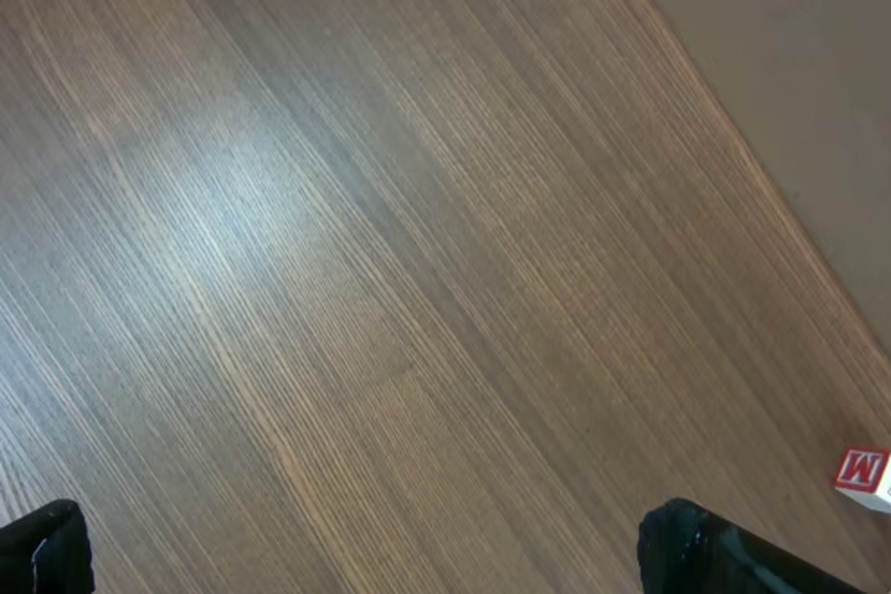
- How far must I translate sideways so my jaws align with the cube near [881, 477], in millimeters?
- 306 mm to the right
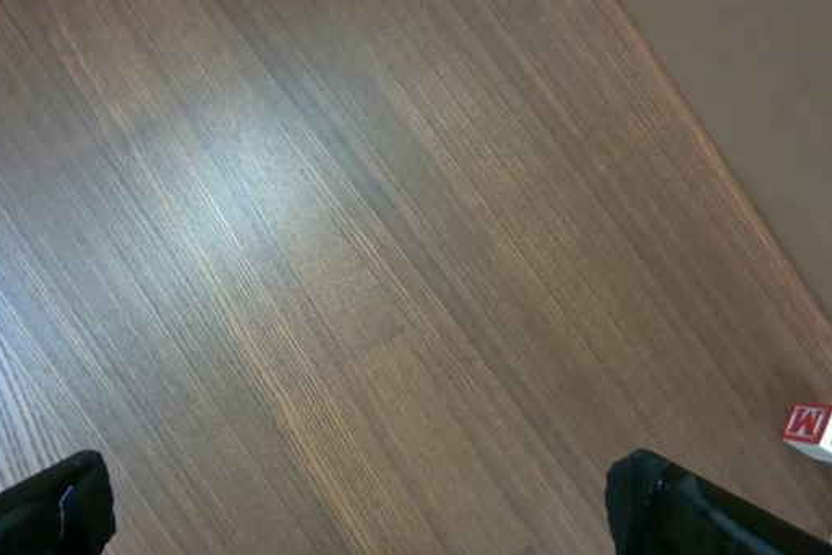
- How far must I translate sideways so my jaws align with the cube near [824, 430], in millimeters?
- 306 mm to the right
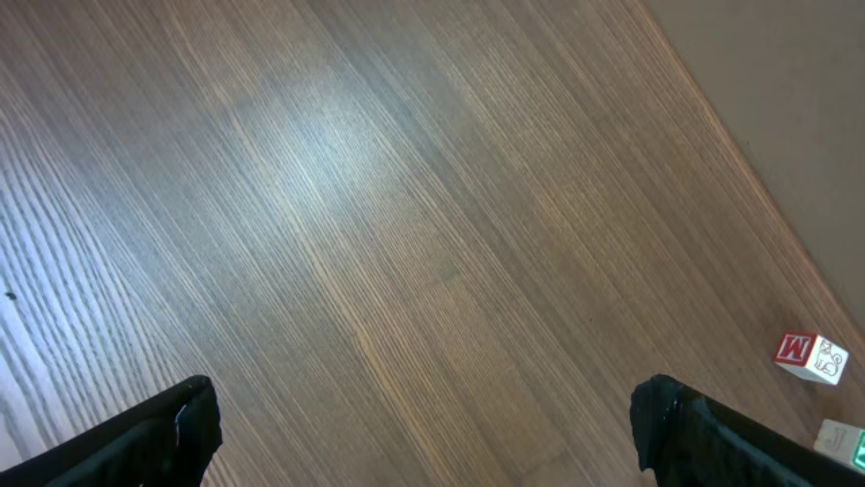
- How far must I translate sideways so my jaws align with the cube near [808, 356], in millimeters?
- 300 mm to the right
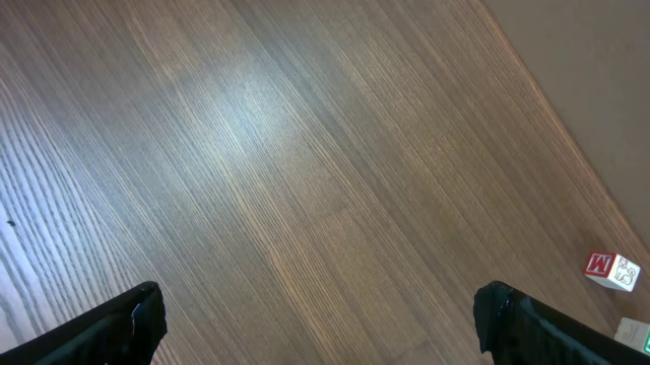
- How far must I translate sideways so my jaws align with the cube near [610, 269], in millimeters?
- 306 mm to the right
